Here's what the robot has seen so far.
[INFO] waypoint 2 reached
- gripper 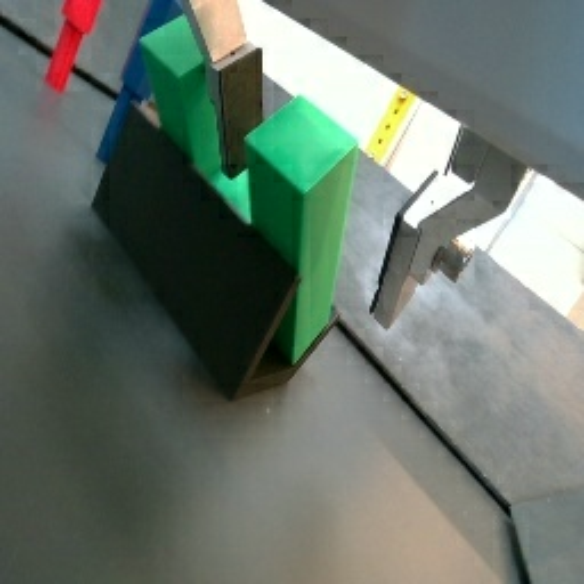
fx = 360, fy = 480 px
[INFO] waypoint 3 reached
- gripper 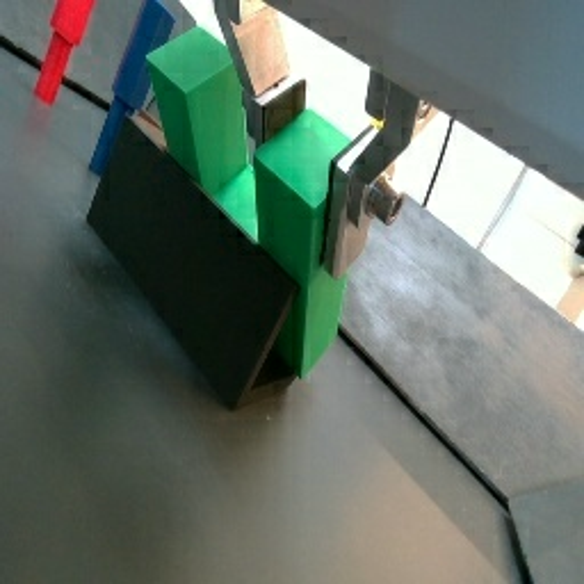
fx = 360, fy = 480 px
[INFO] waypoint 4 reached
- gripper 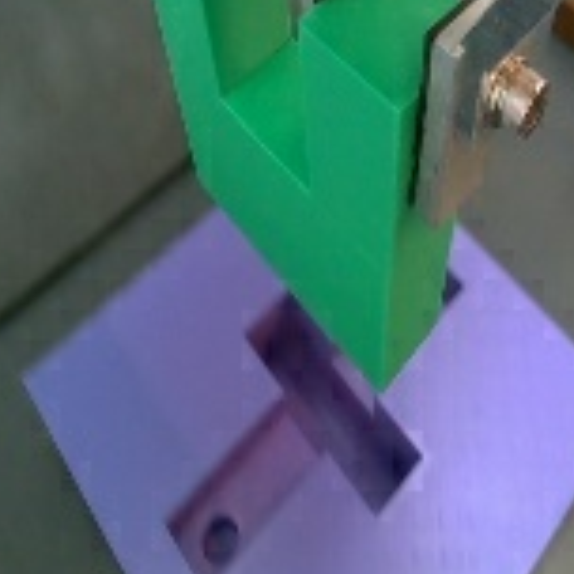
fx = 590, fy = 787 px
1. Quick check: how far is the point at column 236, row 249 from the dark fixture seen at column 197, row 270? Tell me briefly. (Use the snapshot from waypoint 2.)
About 2.2 cm, straight-line.
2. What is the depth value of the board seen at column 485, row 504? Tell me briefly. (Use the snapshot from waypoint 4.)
Maybe 28.3 cm.
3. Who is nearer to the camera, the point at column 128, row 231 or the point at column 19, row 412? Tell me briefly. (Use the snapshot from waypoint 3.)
The nearer one is the point at column 19, row 412.
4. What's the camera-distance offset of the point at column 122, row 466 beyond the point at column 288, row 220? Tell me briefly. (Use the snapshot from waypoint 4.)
About 11.8 cm further away.
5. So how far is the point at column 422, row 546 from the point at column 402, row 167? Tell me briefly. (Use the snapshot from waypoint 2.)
roughly 46.8 cm
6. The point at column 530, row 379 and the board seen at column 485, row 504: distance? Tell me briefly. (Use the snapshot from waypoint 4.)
About 6.0 cm.
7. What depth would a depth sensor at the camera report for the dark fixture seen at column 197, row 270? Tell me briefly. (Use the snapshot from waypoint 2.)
The depth is 16.2 cm.
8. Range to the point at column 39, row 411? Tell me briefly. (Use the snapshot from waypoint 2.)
It's 9.1 cm away.
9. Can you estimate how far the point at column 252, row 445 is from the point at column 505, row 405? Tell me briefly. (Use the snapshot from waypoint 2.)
About 30.4 cm, straight-line.
